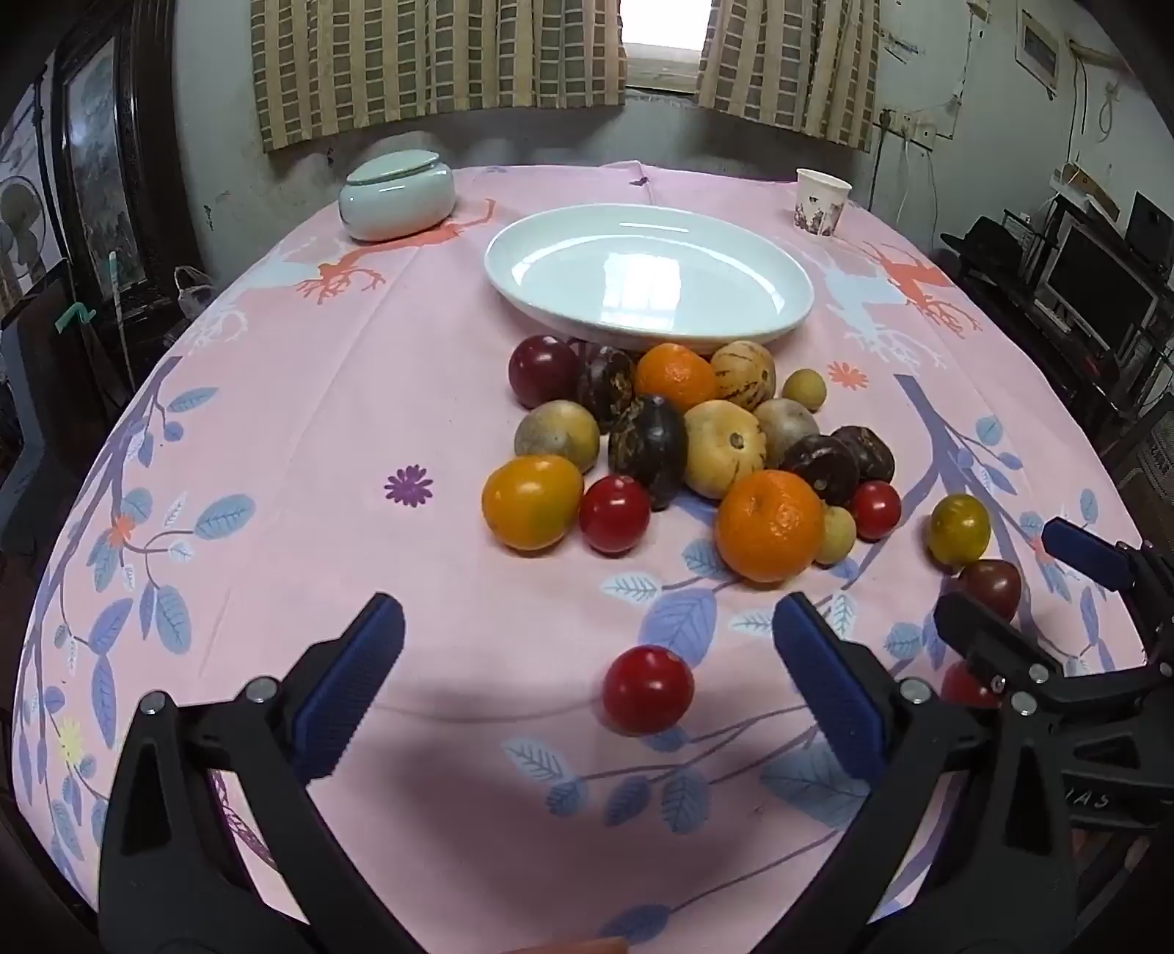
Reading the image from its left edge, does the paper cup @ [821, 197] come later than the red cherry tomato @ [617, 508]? yes
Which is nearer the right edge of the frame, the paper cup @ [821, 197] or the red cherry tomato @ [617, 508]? the paper cup
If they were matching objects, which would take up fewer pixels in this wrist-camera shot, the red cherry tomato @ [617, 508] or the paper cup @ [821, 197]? the paper cup
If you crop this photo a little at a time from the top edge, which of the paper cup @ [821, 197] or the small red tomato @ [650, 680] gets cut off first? the paper cup
